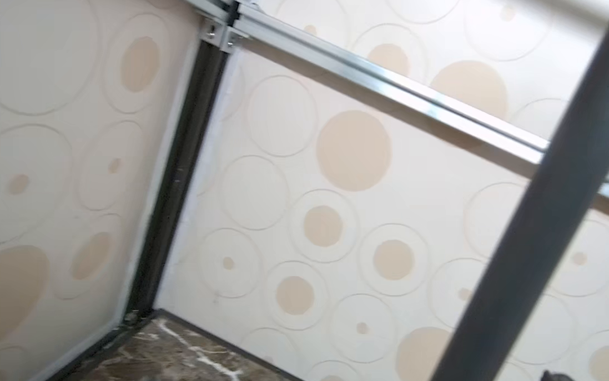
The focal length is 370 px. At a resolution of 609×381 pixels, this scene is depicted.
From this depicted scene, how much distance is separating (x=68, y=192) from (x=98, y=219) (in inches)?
2.72

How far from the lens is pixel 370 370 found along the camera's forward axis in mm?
559

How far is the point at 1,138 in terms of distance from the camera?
31.8cm

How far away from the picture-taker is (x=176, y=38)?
0.46 m

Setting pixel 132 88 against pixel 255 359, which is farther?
pixel 255 359

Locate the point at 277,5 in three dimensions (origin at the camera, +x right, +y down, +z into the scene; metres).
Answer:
(-0.031, -0.227, 0.496)

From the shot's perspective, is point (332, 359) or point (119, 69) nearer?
point (119, 69)

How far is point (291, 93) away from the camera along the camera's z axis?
1.676ft

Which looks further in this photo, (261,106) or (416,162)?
(261,106)

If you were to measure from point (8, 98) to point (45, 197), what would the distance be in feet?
0.34

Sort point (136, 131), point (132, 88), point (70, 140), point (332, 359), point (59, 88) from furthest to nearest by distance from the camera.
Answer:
point (332, 359)
point (136, 131)
point (132, 88)
point (70, 140)
point (59, 88)

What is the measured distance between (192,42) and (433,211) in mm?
377

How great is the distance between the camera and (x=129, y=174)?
48.7 centimetres

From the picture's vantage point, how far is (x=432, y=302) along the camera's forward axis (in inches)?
20.43

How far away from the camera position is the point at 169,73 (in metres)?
0.48

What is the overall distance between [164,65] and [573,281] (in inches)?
22.99

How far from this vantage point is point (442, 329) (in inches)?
20.56

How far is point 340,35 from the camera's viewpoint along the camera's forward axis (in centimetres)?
48.2

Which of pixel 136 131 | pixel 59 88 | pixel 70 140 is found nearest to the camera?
pixel 59 88

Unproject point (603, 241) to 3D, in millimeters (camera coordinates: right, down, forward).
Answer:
(394, 63, 443)

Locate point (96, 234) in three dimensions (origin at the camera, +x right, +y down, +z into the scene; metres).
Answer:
(-0.239, 0.048, 0.477)

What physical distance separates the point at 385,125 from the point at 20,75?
0.37 meters

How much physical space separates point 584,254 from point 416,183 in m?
0.24
